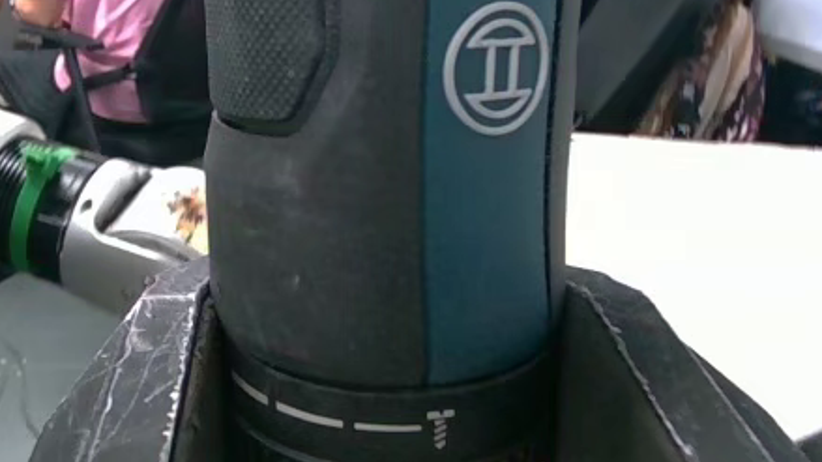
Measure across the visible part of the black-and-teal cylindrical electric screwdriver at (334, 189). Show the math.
Actual size ≈ 3.5 cm
Endpoints: (208, 189), (564, 189)
Size in the image = 564 - 208 = 356 px
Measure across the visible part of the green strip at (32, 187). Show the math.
Actual size ≈ 4.0 cm
Endpoints: (9, 246), (49, 147)
Size in the image = √((49 - 9)² + (246 - 147)²) = 107 px
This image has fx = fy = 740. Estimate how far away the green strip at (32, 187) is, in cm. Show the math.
Depth = focal length · actual size / size in the image = 740 · 4.0 / 107 = 27.7 cm
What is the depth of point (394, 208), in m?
0.065
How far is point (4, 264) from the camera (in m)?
0.285
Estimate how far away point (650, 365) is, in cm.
6.6
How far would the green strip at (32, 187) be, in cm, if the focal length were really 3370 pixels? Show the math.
Depth = focal length · actual size / size in the image = 3370 · 4.0 / 107 = 126.0 cm
